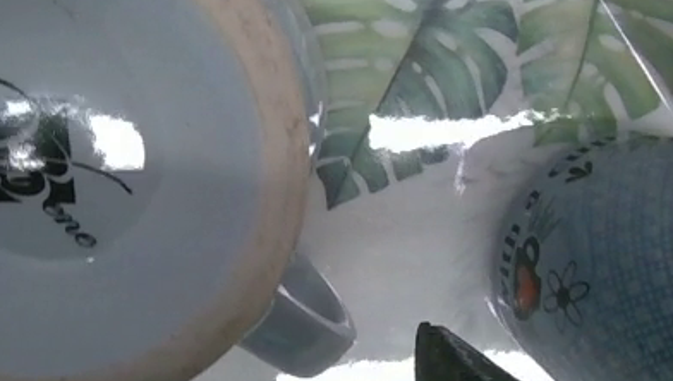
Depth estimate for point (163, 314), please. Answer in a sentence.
The distance between the lens and point (163, 314) is 9.2 centimeters.
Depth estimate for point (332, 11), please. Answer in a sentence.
The distance between the lens and point (332, 11) is 17.8 centimeters.
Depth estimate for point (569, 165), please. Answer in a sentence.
The distance between the lens and point (569, 165) is 18.0 centimeters.
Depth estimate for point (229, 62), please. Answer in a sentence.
The distance between the lens and point (229, 62) is 8.6 centimeters.
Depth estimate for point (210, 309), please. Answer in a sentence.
The distance between the lens and point (210, 309) is 9.2 centimeters.
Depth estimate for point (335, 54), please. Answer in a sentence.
The distance between the lens and point (335, 54) is 18.1 centimeters.
